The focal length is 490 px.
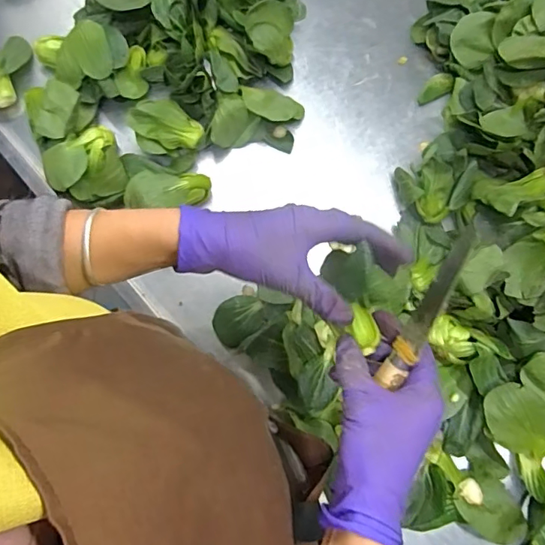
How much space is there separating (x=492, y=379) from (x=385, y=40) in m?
0.460

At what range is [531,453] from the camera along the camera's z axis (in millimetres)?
553

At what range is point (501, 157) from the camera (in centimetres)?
55.8

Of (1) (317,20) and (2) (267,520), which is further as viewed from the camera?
(1) (317,20)

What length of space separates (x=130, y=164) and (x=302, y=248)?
0.309 meters

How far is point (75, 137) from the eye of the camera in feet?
1.891

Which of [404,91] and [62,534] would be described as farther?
[404,91]

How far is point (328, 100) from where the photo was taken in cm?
64.0

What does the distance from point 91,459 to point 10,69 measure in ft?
1.909

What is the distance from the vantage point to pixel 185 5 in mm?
584

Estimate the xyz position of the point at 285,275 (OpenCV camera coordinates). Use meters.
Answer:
(0.010, 0.001, 0.366)

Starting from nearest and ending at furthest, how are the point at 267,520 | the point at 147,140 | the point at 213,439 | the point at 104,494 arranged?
the point at 104,494 → the point at 213,439 → the point at 267,520 → the point at 147,140

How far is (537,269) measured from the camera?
20.16 inches

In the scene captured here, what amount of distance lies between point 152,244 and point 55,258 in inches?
2.72

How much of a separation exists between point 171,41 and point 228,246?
0.375m

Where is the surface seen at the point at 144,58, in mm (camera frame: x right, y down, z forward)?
(-166, -278, 615)

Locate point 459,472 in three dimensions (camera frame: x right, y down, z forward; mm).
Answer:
(201, 214, 554)

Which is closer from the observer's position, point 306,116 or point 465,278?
point 465,278

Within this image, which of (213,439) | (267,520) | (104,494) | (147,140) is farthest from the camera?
(147,140)

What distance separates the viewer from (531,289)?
20.22 inches

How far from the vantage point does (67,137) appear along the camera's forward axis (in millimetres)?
573

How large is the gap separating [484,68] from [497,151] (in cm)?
12.7

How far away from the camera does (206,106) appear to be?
23.13 inches
